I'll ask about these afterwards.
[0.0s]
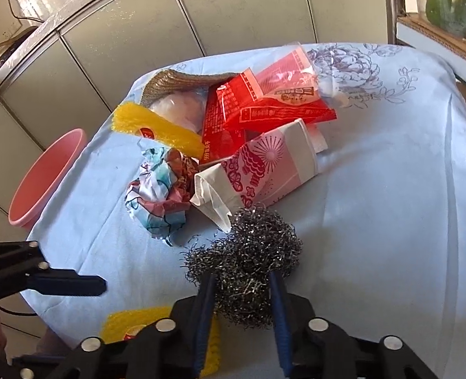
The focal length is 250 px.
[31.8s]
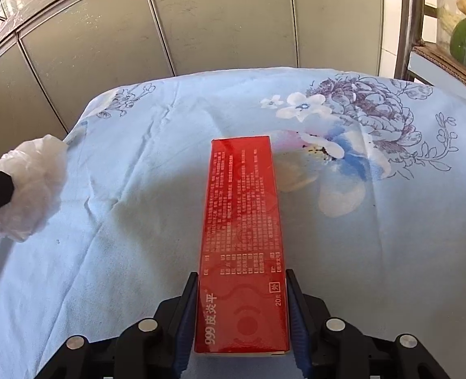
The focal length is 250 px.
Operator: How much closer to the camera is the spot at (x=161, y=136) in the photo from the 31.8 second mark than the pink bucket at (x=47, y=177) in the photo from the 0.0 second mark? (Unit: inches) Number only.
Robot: 8.5
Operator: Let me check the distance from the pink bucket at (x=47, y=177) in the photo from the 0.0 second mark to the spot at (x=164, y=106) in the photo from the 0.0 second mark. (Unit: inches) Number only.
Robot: 16.5
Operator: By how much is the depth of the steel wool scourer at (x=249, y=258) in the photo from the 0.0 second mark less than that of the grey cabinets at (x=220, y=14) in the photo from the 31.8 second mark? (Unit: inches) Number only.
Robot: 17.7
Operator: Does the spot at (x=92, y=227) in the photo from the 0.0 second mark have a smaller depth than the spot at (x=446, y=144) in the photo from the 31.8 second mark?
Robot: No
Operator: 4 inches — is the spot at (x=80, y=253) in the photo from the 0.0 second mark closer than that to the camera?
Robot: No
